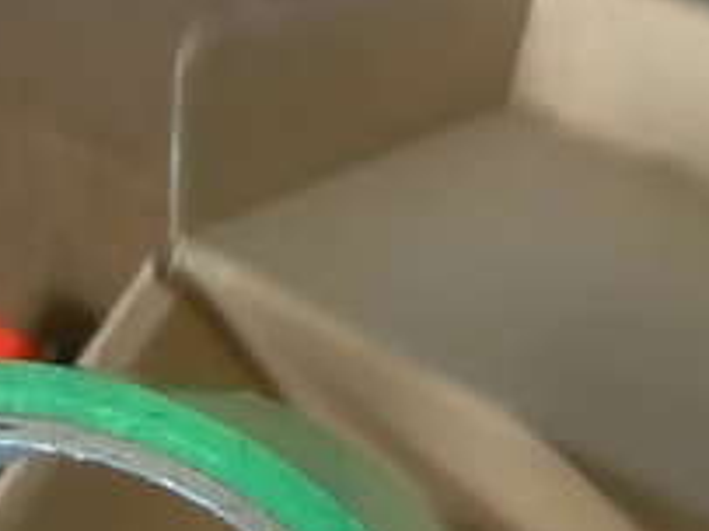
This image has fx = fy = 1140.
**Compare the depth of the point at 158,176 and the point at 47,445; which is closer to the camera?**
point at 47,445

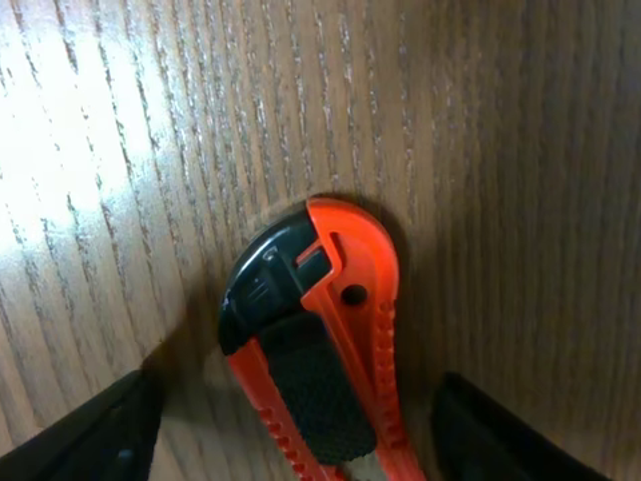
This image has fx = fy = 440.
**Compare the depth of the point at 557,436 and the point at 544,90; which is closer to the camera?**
point at 544,90

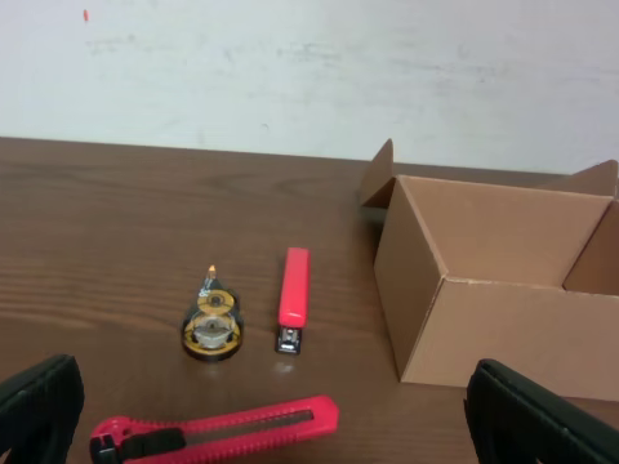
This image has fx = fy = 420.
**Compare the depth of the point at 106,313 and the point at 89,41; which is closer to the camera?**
point at 106,313

